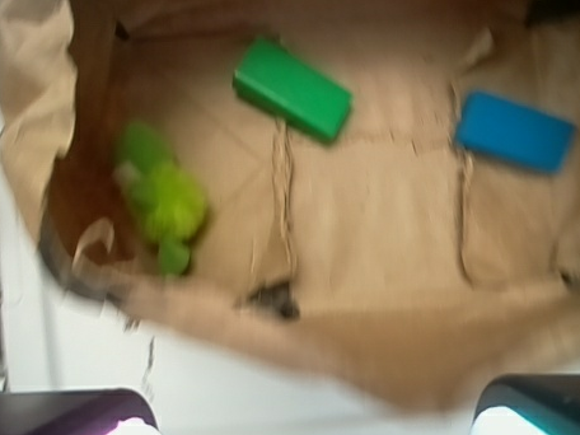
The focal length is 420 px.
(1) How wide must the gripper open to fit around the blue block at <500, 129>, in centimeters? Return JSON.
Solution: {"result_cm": 3.3}
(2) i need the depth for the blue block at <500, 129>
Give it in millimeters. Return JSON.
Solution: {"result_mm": 235}
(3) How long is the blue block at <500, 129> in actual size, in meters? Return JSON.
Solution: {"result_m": 0.065}
